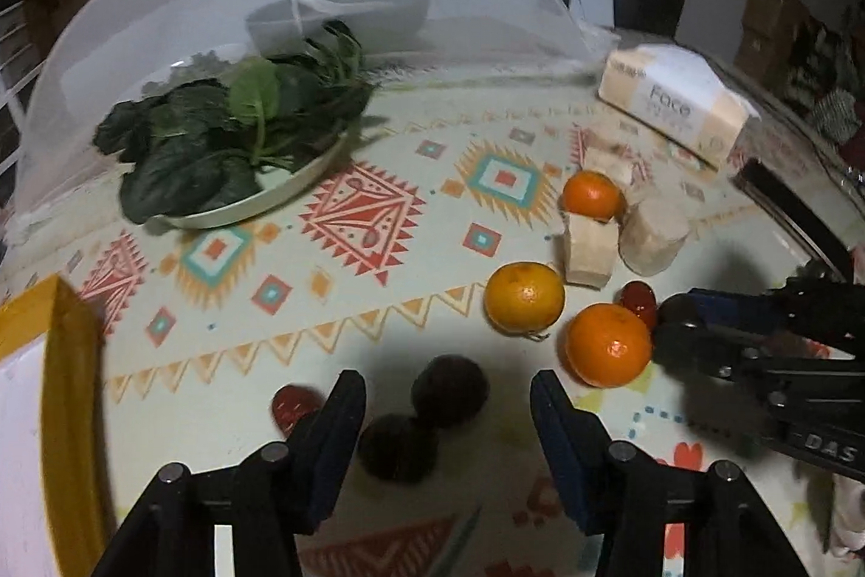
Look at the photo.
Which side of the dark round fruit at column 450, row 391, right or left, should a spoon go if it must sit between the dark round fruit at column 450, row 391 and the orange at column 608, row 345 in the picture? -> right
The orange at column 608, row 345 lands on which side, left or right, if the image is flipped top-to-bottom? -> right
